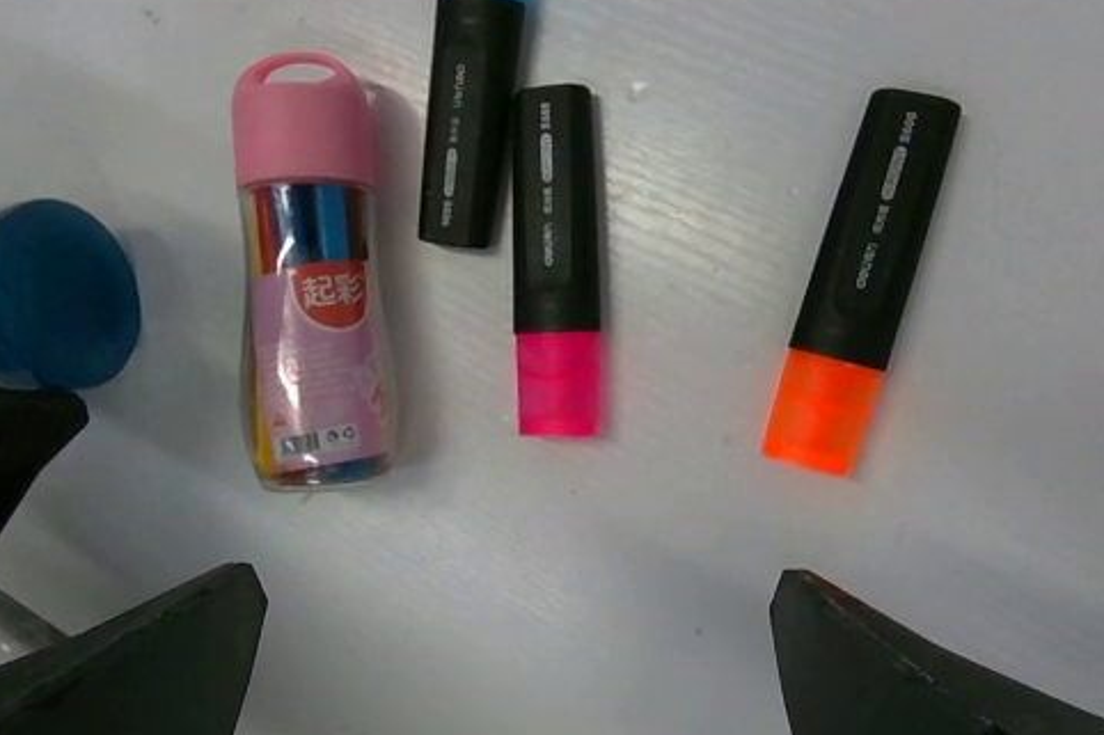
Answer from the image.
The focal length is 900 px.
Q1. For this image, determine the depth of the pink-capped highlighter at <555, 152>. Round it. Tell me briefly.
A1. 10 inches from the camera.

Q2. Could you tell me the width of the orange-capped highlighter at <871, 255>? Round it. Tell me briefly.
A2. roughly 1 inch

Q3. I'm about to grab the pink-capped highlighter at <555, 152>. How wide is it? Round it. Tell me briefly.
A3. About 1 inch, judging by the image.

